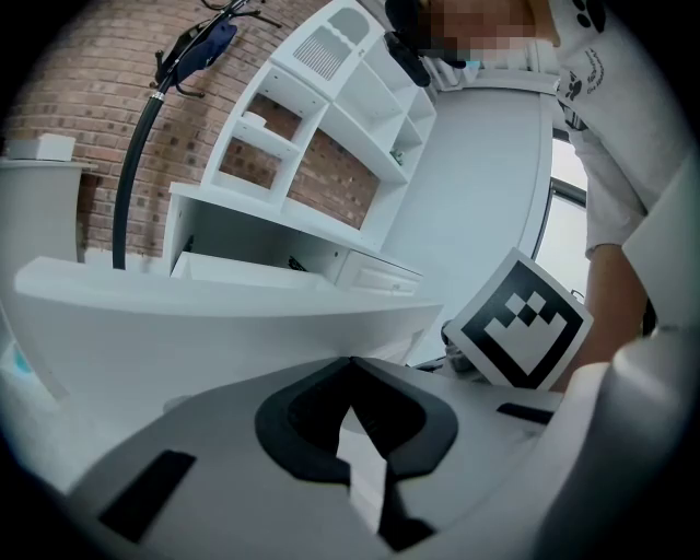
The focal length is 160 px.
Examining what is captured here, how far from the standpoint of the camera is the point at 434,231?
1.171 m

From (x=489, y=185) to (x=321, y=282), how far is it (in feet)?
4.450

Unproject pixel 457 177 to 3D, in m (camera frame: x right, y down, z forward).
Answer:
(0.867, -0.766, 1.053)

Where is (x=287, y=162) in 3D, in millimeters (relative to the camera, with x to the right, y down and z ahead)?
(-263, -492, 619)

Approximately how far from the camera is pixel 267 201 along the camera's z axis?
713 mm

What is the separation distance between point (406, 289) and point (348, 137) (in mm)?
855

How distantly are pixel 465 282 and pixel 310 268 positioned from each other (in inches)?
40.56

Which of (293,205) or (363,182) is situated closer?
(293,205)

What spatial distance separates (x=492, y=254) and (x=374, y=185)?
3.279ft

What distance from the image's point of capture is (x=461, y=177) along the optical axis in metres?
1.036

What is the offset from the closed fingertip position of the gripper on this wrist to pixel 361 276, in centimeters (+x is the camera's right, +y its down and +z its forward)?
(3.5, -4.9, 40.4)

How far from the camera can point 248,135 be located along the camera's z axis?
0.467 m

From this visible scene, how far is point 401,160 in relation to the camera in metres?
0.997

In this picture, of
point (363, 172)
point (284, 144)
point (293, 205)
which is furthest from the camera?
point (363, 172)

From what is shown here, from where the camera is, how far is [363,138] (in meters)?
0.697

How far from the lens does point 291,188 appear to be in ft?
2.821

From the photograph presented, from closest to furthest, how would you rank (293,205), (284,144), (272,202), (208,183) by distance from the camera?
(208,183), (284,144), (272,202), (293,205)

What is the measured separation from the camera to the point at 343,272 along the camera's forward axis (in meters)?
0.462

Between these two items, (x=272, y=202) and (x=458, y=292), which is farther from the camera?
(x=458, y=292)

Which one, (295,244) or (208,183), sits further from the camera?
(295,244)

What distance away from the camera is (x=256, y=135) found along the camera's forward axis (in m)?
0.458

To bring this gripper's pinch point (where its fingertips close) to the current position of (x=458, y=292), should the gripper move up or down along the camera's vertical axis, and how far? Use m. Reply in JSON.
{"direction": "down", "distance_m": 0.070}

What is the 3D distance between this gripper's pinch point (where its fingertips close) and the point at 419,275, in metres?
0.795

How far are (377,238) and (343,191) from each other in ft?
1.335

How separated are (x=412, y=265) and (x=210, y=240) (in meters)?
1.304

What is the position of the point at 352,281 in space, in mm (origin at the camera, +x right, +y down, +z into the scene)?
(16, 21, 501)

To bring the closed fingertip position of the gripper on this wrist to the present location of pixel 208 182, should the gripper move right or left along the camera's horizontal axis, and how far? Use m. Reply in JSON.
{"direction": "left", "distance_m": 0.450}
